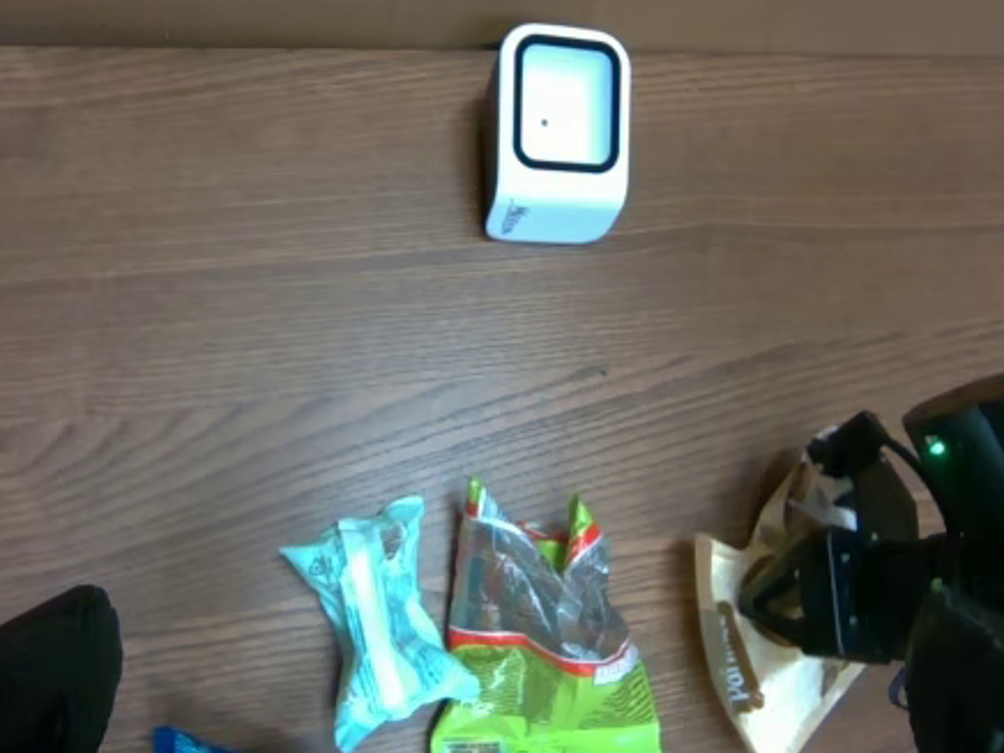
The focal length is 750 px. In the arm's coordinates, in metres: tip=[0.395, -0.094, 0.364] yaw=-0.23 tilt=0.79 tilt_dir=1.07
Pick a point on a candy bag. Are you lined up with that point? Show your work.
Candy bag: at (358, 563)
Where the gripper would land if it went straight down: (338, 602)
Gap right in the picture: about 0.009 m
Gap up in the picture: about 0.020 m
Picture right, in the arm's axes = (cos(yaw), sin(yaw)) = (cos(-0.23), sin(-0.23)) = (0.974, -0.228)
Picture up, in the arm's axes = (-sin(yaw), cos(yaw)) = (0.228, 0.974)
Move = gap right * picture right + gap up * picture up = 0.009 * (0.974, -0.228) + 0.020 * (0.228, 0.974) = (0.013, 0.017) m
Goal = tip + move = (0.395, -0.094) + (0.013, 0.017) = (0.408, -0.077) m
Distance to move = sqrt(0.013^2 + 0.017^2) = 0.021 m
Lined up (within 0.02 m)? 0.021 >= 0.02, so no
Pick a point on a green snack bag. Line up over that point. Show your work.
Green snack bag: at (558, 719)
Where the gripper would land if it went straight down: (338, 602)
Gap right in the picture: about 0.129 m
Gap up in the picture: about -0.063 m
Picture right, in the arm's axes = (cos(yaw), sin(yaw)) = (cos(-0.23), sin(-0.23)) = (0.974, -0.228)
Picture up, in the arm's axes = (-sin(yaw), cos(yaw)) = (0.228, 0.974)
Move = gap right * picture right + gap up * picture up = 0.129 * (0.974, -0.228) + (-0.063) * (0.228, 0.974) = (0.111, -0.091) m
Goal = tip + move = (0.395, -0.094) + (0.111, -0.091) = (0.506, -0.185) m
Distance to move = sqrt(0.111^2 + (-0.091)^2) = 0.144 m
Lined up before moving (within 0.02 m)? 0.144 >= 0.02, so no
